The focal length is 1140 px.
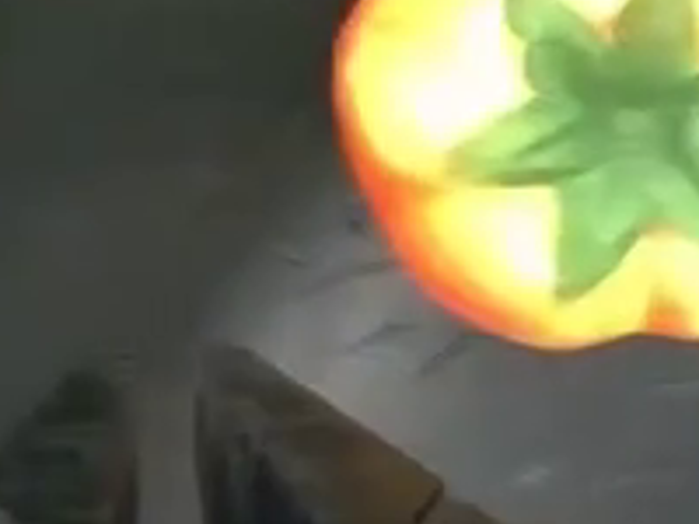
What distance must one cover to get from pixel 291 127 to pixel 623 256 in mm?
76

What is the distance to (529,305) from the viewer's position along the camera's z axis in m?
0.163

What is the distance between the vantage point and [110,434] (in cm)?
8.3

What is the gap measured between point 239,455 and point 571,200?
3.25 inches

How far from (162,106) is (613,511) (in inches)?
4.56

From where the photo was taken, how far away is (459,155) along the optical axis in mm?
156

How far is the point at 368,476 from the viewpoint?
3.15 inches

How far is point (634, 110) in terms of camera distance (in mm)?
152

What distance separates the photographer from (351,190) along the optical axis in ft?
0.717

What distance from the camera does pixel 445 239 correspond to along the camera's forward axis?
16.2 cm

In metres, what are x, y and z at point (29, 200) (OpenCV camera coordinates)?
(-0.064, -0.012, 0.220)

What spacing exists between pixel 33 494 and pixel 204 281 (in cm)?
15.4

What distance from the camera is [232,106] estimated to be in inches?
8.43

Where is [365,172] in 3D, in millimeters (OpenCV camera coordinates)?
(1, -13, 166)

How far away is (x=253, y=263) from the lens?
22.3 centimetres

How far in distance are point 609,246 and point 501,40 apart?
30 mm

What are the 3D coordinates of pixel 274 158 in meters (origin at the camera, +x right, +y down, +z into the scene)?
(-0.015, -0.019, 0.217)
